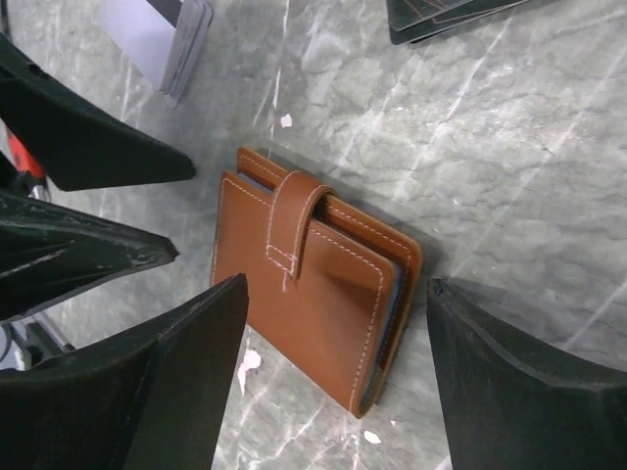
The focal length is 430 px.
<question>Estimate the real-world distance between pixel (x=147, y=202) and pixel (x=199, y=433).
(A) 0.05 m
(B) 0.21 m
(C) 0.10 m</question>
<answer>B</answer>
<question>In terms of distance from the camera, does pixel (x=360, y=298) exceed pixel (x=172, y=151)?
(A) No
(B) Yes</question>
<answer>A</answer>
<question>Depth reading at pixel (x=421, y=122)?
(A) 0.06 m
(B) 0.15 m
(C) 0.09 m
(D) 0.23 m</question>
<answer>B</answer>
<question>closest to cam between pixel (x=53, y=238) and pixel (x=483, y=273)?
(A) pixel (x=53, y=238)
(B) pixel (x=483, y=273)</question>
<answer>B</answer>
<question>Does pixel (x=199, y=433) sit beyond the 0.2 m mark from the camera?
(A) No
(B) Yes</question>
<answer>A</answer>
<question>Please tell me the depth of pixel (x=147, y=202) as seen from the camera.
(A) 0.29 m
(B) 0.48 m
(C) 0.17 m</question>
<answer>A</answer>
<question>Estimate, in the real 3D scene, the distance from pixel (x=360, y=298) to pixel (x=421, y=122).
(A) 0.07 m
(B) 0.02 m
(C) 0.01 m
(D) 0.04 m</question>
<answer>A</answer>
